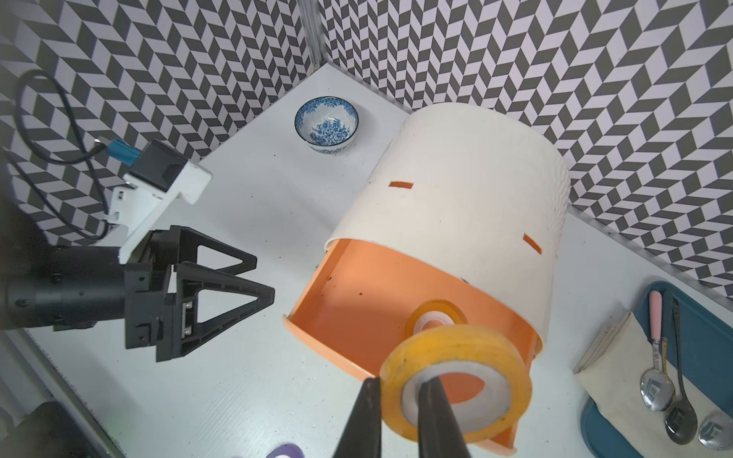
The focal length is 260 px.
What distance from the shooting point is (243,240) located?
451 mm

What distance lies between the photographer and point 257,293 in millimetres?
248

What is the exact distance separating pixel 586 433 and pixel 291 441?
0.407 m

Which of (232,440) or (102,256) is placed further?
(232,440)

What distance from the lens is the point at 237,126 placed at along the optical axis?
603 mm

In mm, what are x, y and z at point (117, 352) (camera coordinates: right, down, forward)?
(-386, 159, 377)

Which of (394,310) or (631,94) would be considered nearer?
(394,310)

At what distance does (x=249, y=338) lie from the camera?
0.390 m

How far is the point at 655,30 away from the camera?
29.1cm

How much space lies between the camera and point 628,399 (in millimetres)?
373

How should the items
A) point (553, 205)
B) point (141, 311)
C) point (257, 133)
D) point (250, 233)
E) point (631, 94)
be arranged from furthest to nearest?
point (257, 133)
point (250, 233)
point (631, 94)
point (553, 205)
point (141, 311)

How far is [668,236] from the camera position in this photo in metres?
0.430

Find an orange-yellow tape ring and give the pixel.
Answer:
(456,345)

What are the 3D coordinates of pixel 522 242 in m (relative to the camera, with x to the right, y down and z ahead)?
(0.115, 0.004, 0.206)

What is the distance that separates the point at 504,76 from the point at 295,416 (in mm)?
579

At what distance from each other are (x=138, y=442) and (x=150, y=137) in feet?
1.512

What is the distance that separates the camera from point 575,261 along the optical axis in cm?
47.8

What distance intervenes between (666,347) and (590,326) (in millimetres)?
109
